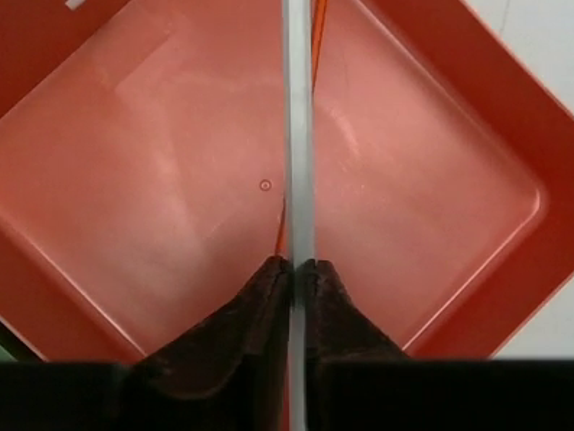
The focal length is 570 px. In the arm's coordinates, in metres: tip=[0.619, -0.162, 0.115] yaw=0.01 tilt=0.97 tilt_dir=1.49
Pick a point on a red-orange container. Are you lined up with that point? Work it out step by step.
Red-orange container: at (84, 158)
Where the gripper would land if lowered vertically: (281, 265)
Error right in the image ≈ -0.082 m
Error up in the image ≈ 0.044 m
Image right, in the arm's axes = (cos(yaw), sin(yaw)) = (cos(0.01), sin(0.01)) = (1.000, 0.010)
Image up, in the arm's axes = (-sin(yaw), cos(yaw)) = (-0.010, 1.000)
Move = error right × image right + error up × image up = -0.082 × (1.000, 0.010) + 0.044 × (-0.010, 1.000) = (-0.082, 0.043) m
New position = tip + move = (0.619, -0.162) + (-0.082, 0.043) = (0.537, -0.119) m
Distance to move = √((-0.082)² + 0.043²) = 0.093 m
Lined up (within 0.02 m)? 0.093 ≥ 0.02, so no
